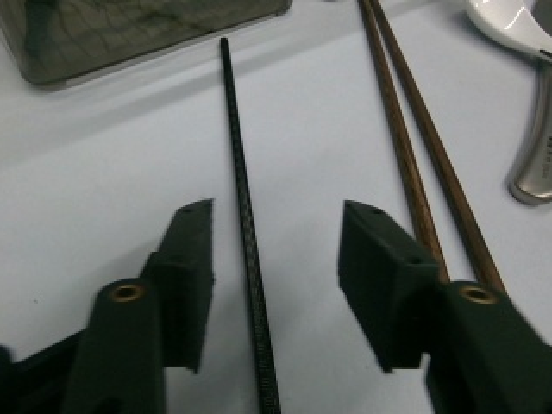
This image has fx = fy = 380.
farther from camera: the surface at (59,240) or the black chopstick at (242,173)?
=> black chopstick at (242,173)
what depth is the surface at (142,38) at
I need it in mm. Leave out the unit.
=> 168
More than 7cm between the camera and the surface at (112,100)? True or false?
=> true
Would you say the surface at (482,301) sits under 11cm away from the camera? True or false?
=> true
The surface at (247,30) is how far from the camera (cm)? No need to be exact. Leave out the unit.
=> 20
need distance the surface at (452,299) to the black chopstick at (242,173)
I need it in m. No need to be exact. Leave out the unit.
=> 0.10
